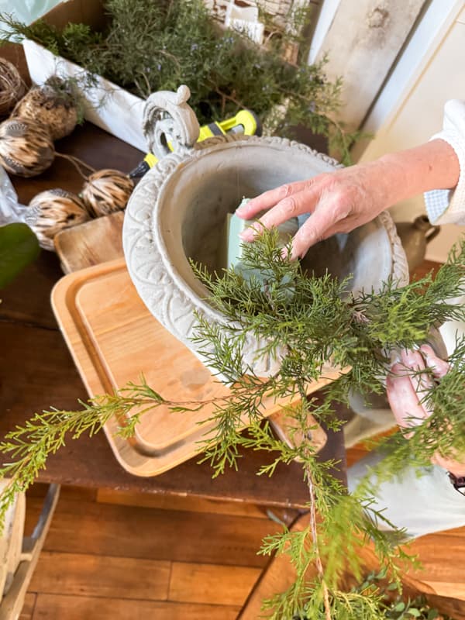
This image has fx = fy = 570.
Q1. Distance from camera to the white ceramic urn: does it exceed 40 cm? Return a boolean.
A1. true

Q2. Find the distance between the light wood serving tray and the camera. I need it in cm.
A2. 71.2 cm

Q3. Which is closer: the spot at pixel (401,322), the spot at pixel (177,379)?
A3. the spot at pixel (401,322)

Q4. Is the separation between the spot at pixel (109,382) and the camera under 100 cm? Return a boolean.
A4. true

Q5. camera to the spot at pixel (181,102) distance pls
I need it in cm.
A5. 62.6 cm

